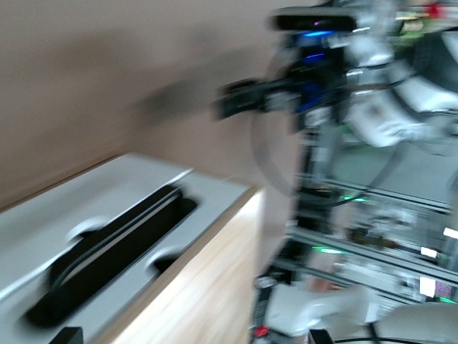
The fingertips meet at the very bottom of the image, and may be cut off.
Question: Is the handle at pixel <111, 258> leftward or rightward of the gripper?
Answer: Left.

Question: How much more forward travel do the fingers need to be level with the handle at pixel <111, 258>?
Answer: 14.1 cm.

